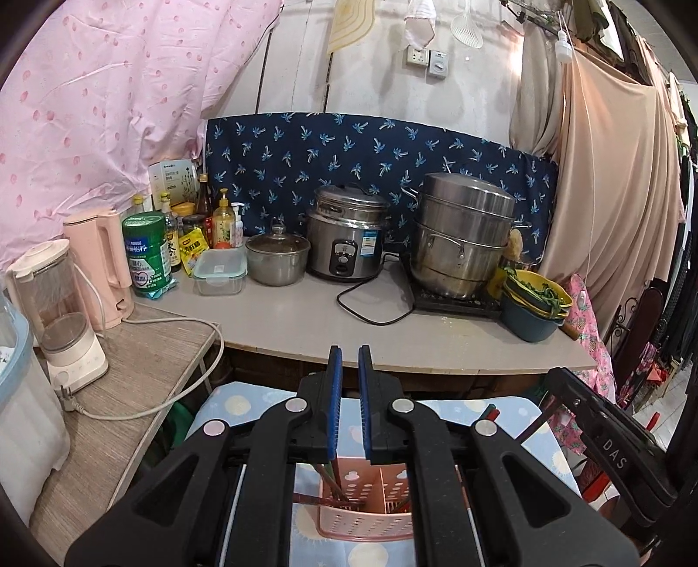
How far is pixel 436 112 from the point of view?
0.88m

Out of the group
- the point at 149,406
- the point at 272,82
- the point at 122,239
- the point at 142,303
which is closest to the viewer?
the point at 149,406

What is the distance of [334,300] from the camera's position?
70.4 cm

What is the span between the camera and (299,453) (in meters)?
0.07

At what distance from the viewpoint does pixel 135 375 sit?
1.058 feet

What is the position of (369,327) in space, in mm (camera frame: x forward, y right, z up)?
(615, 45, -104)

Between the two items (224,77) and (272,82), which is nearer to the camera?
(224,77)

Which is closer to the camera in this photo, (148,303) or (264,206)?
(148,303)

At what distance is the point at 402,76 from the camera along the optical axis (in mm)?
818

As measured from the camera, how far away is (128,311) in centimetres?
44.5

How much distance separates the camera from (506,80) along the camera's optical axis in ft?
2.55

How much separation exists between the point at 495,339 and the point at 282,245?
62.5 cm

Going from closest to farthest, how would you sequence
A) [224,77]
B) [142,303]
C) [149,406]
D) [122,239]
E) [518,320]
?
[149,406] < [122,239] < [142,303] < [518,320] < [224,77]

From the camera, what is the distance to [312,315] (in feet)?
2.07

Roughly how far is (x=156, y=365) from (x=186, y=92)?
0.82 meters

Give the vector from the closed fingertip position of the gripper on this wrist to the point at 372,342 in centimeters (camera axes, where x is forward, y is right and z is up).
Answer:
(43.8, 5.0, -9.3)

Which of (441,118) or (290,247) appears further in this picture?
(441,118)

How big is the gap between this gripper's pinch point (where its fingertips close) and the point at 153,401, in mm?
367

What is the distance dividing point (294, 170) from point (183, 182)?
426mm

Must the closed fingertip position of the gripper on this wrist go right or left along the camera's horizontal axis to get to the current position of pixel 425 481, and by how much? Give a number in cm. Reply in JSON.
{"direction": "right", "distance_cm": 1.8}

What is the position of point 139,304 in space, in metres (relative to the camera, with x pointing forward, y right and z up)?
(0.494, -0.502, -0.051)

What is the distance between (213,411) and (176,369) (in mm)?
95

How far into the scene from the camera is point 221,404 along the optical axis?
1.300ft

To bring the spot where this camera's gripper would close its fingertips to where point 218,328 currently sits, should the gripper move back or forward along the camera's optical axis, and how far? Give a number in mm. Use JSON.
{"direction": "forward", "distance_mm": 360}

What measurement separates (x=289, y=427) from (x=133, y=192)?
864 mm

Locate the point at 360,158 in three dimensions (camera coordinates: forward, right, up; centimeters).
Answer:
(87.4, 3.6, 43.9)

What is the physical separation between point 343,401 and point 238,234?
68.3cm
